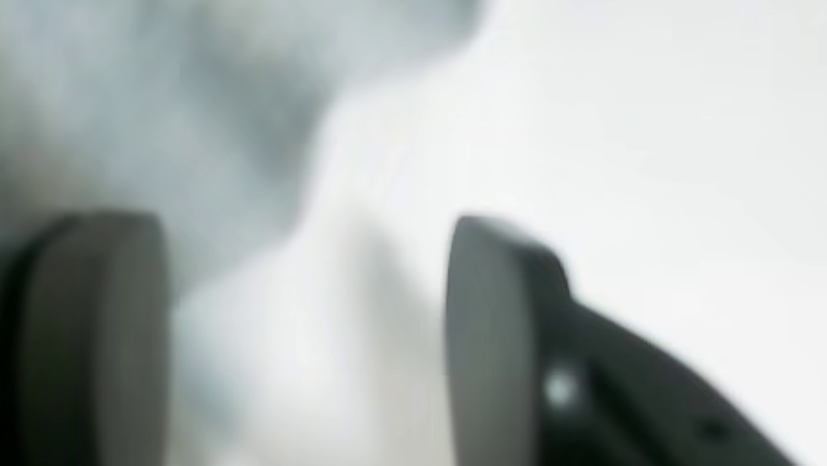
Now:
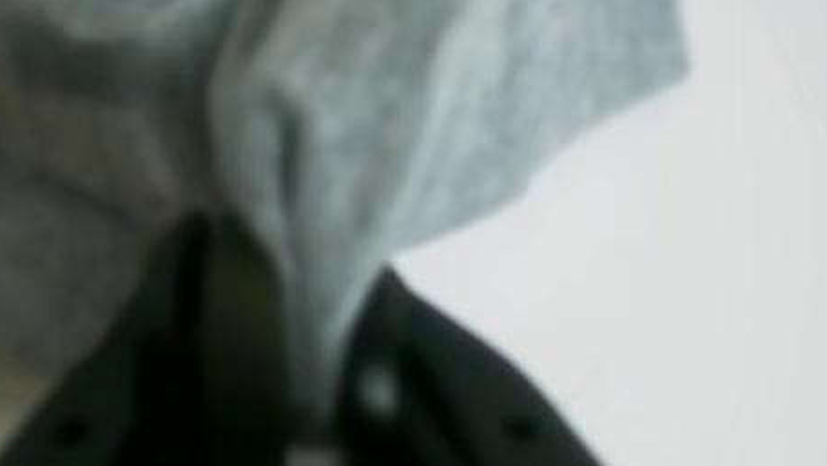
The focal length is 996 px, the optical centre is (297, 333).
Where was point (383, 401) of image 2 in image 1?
on the gripper
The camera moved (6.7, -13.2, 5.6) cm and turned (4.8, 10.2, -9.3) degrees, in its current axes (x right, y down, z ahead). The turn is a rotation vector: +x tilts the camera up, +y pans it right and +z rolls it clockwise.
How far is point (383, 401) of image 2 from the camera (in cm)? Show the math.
In image 1: it moves with the camera, so can't triangulate
Depth by eye: about 9.2 cm
